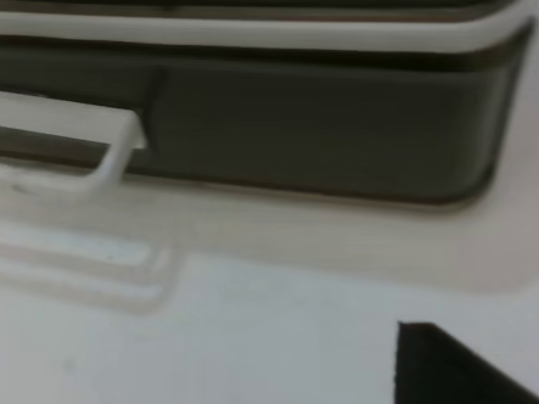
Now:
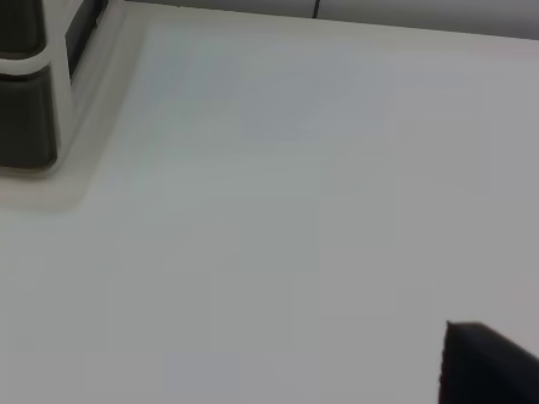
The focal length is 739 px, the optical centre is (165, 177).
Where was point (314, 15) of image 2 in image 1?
out of view
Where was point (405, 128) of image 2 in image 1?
out of view
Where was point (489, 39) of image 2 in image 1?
out of view
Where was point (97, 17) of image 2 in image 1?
out of view
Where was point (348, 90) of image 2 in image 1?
out of view
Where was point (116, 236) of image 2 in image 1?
out of view
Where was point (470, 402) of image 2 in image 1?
on the gripper
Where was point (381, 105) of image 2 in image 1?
out of view
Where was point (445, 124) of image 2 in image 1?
out of view
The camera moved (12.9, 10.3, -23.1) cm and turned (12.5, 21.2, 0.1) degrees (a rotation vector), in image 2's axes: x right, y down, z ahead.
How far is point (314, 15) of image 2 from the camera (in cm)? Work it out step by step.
Match in image 1: out of view, so can't triangulate
Depth ~ 68.7 cm
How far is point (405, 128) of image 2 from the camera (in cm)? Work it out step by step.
Match in image 1: out of view, so can't triangulate
Depth ~ 56.0 cm
